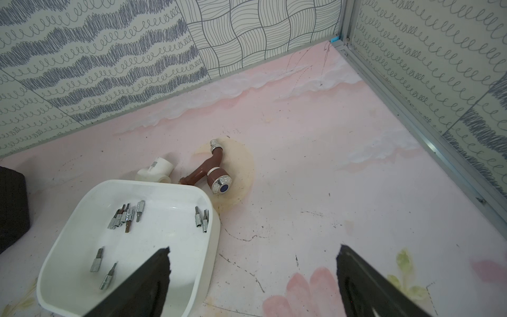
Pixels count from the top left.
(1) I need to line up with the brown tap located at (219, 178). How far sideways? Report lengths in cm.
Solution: Left by 5.5 cm
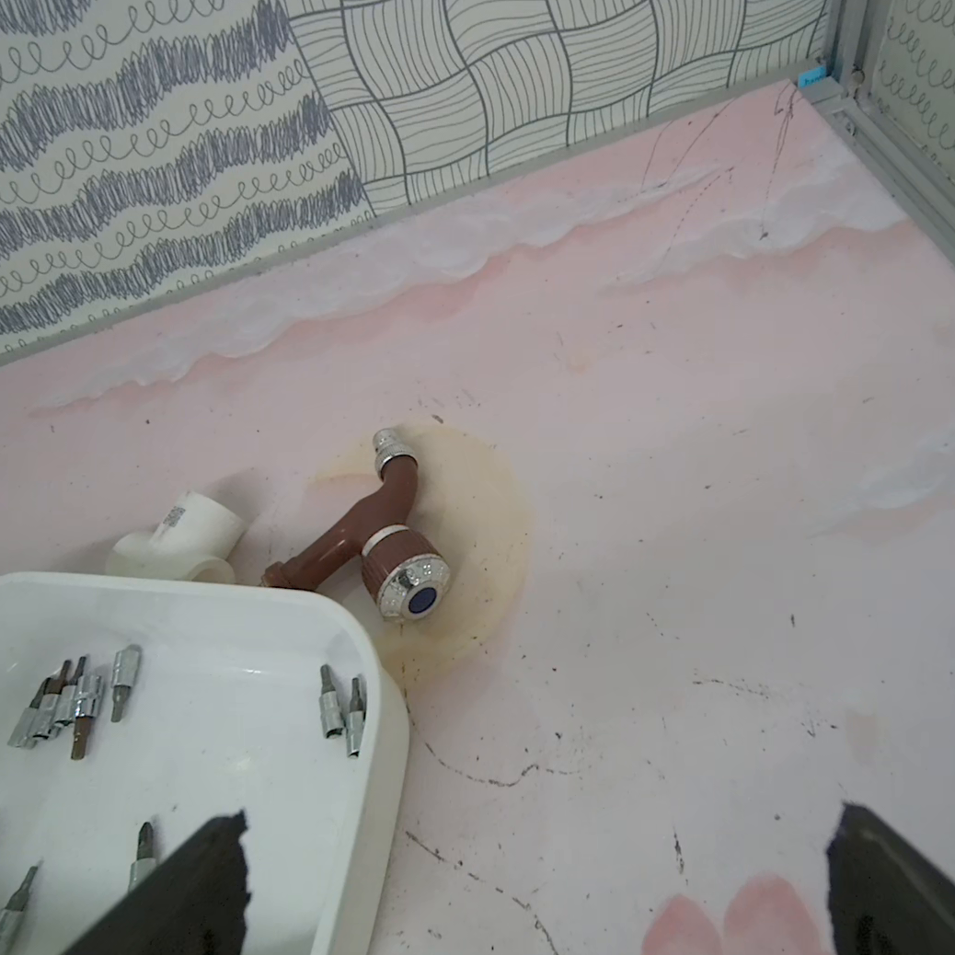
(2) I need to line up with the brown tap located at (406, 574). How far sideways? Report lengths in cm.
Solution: Left by 6.0 cm
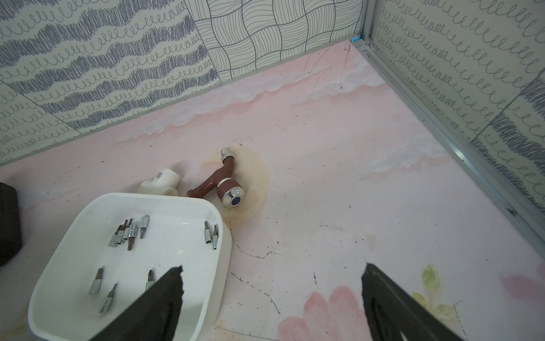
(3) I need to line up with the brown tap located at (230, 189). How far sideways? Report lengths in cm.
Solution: Left by 6.3 cm
